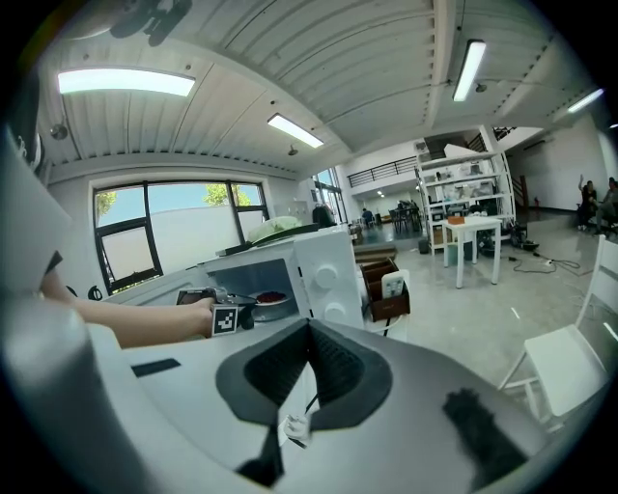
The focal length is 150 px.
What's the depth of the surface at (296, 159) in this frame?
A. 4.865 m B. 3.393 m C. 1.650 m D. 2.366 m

B.

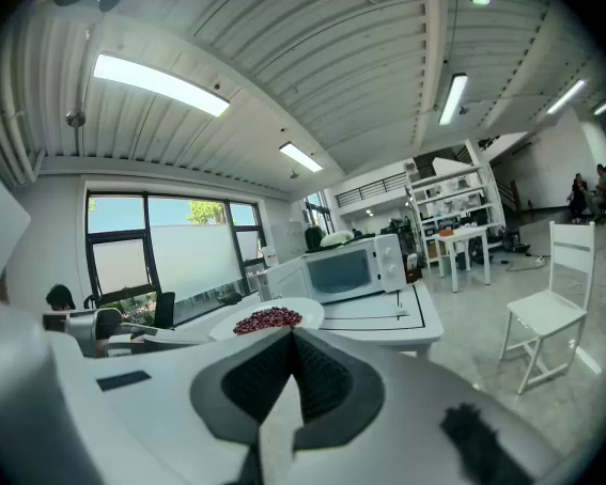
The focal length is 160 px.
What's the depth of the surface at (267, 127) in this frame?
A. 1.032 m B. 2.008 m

B.

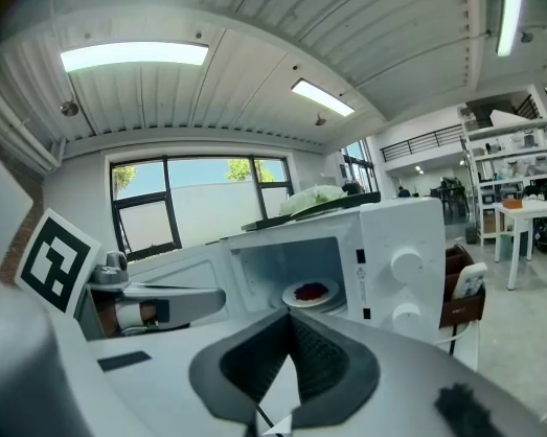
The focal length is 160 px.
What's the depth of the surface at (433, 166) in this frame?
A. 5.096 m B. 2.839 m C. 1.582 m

B.

